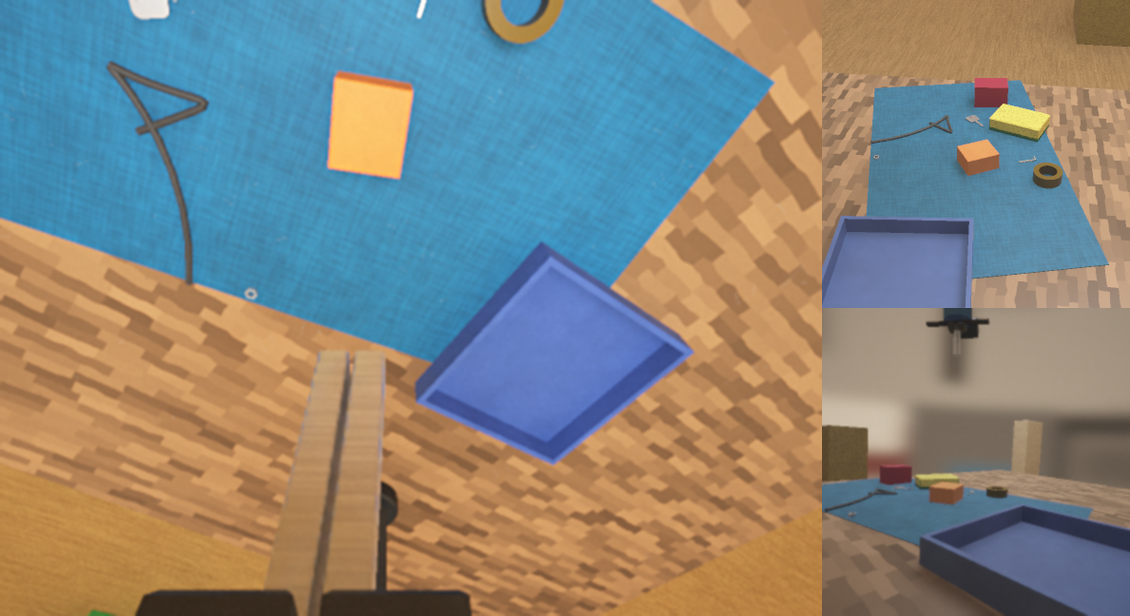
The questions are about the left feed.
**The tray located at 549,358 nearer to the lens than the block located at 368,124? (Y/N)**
N

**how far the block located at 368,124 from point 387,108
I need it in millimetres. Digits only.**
17

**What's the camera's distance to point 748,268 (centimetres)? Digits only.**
45.1

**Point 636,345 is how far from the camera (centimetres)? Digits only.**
49.2

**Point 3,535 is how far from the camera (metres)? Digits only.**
2.083

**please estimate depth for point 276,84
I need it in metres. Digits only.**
0.344

